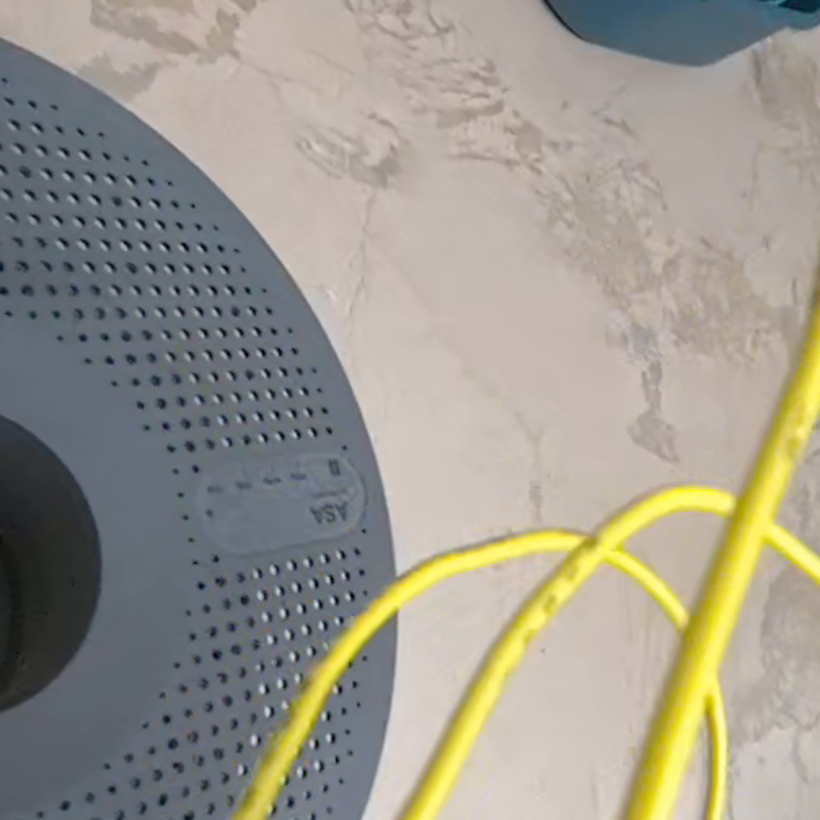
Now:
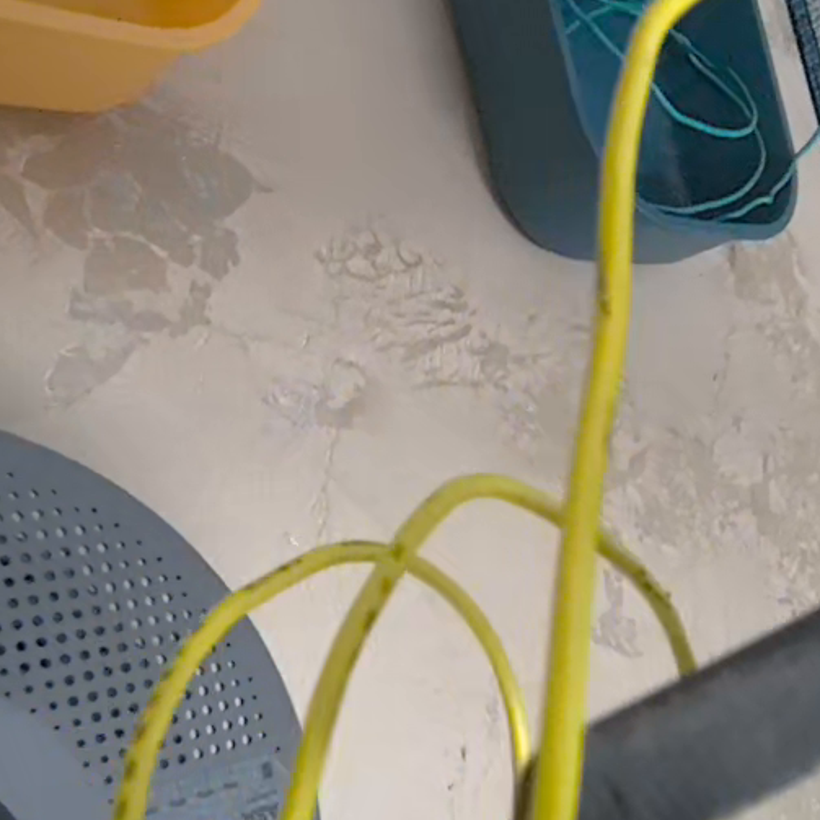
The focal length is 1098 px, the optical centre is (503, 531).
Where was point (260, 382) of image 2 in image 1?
[291, 124]
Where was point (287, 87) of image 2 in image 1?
out of view
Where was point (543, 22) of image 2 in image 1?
out of view
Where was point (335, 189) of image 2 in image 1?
out of view
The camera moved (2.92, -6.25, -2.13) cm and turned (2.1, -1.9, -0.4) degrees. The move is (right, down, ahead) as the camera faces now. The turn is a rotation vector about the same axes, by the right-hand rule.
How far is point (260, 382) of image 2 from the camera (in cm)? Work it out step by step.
Same point in image 1: (291, 124)
Lens distortion: small, but non-square pixels can throw off triangulation
Depth by eye ≈ 38.6 cm
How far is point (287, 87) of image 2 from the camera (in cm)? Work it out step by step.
Same point in image 1: out of view, so can't triangulate
Depth by eye ≈ 42.3 cm
